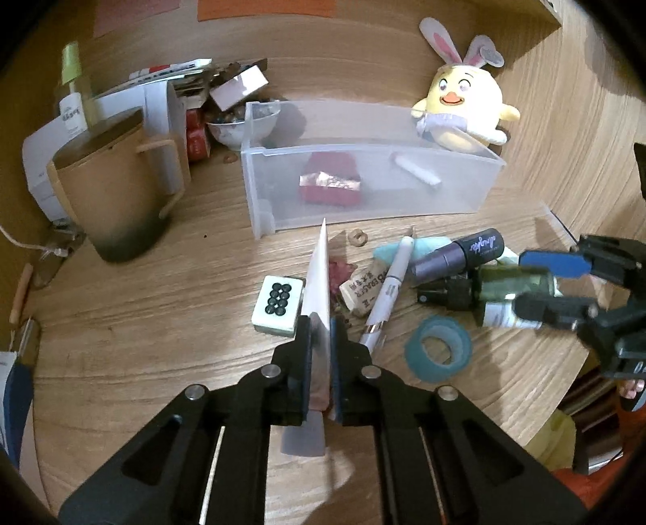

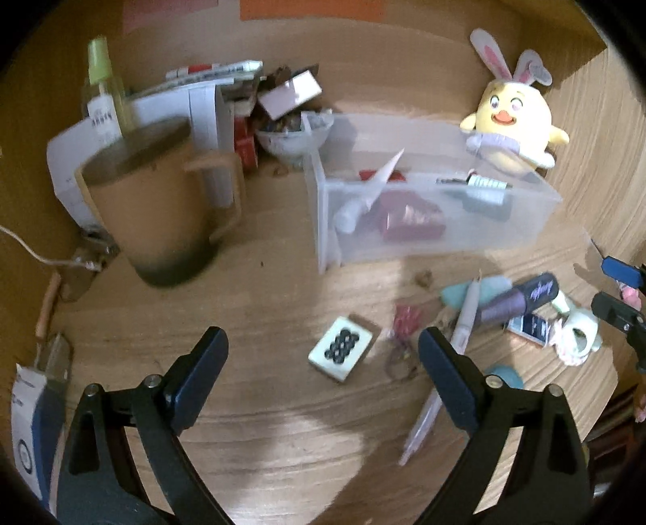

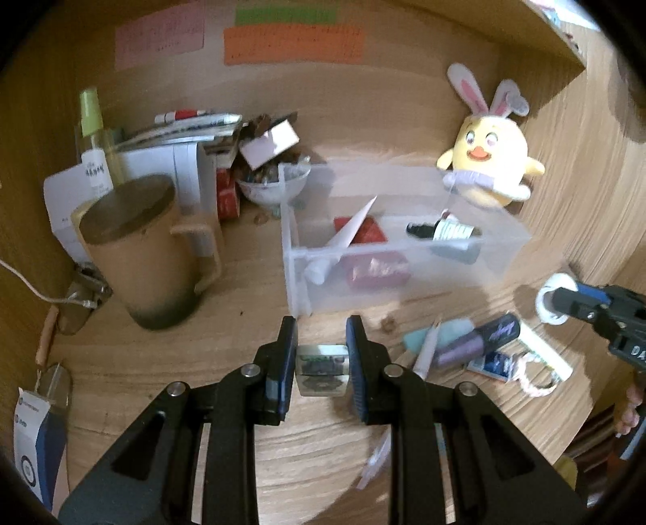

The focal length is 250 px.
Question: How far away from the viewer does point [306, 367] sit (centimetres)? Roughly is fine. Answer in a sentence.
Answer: Point [306, 367] lies at roughly 11 centimetres from the camera.

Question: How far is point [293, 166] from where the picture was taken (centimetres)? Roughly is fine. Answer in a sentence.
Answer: The camera depth at point [293, 166] is 28 centimetres.

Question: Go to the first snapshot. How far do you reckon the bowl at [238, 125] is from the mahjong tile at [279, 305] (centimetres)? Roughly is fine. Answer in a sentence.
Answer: A straight line from the bowl at [238, 125] to the mahjong tile at [279, 305] would be 24 centimetres long.

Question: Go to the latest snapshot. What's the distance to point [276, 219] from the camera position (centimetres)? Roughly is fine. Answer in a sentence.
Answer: The depth of point [276, 219] is 33 centimetres.

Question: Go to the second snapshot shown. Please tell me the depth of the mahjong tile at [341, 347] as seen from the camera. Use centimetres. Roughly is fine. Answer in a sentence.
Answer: In camera coordinates, the mahjong tile at [341, 347] has a depth of 14 centimetres.

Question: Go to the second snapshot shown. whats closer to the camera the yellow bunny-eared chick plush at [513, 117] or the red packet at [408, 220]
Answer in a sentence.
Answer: Between the yellow bunny-eared chick plush at [513, 117] and the red packet at [408, 220], the one closer to the camera is the red packet.

